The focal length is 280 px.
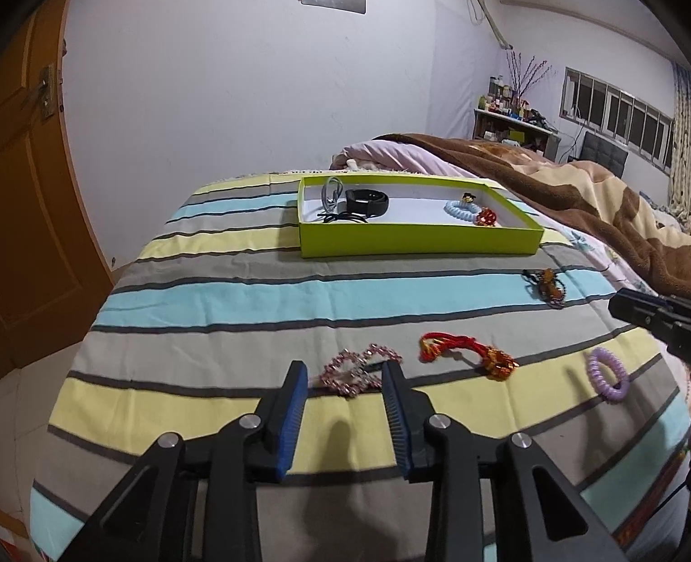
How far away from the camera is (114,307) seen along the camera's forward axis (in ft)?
0.626

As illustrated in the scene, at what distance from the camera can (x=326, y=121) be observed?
1.284 m

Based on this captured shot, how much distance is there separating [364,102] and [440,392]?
1603 mm

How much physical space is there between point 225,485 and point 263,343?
12.8 centimetres

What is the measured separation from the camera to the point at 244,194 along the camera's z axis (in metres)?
0.388

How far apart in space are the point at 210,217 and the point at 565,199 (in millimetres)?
846

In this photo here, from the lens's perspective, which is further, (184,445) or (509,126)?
(509,126)

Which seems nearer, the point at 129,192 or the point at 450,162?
the point at 450,162

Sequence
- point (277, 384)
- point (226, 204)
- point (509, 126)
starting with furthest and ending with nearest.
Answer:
point (509, 126) > point (226, 204) > point (277, 384)

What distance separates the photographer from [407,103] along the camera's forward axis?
58.98 inches

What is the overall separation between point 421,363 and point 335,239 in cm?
12.9

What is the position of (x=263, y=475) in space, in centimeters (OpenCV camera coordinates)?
(-2.3, 5.4, 6.1)

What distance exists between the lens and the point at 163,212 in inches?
40.43

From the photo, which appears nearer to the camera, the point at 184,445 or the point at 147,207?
the point at 184,445

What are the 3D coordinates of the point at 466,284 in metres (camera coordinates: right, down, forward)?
(0.107, 0.002, 0.230)

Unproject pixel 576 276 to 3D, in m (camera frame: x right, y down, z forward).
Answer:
(0.272, -0.009, 0.244)

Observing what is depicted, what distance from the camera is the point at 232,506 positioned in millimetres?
43

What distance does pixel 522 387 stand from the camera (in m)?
0.147

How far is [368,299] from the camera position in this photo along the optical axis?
0.211 metres

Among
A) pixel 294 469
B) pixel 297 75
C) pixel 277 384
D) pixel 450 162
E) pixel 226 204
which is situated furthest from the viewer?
pixel 297 75

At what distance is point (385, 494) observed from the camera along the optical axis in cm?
10.2

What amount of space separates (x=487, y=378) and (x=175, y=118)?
128.0 centimetres

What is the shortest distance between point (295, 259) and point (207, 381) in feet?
0.442
